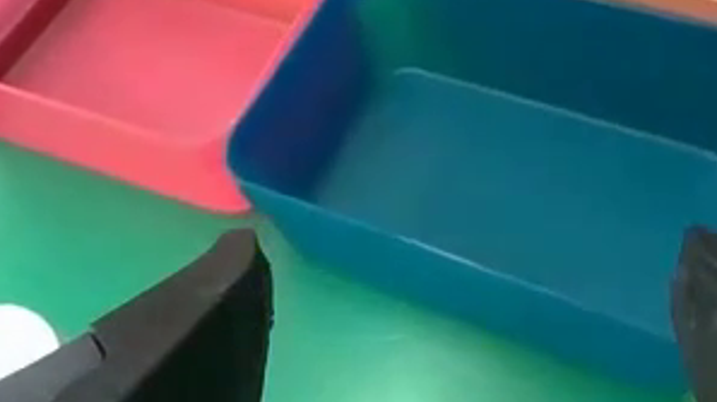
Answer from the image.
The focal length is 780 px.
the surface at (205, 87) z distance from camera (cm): 39.1
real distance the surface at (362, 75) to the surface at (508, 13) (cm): 7.7
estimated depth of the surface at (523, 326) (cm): 28.3
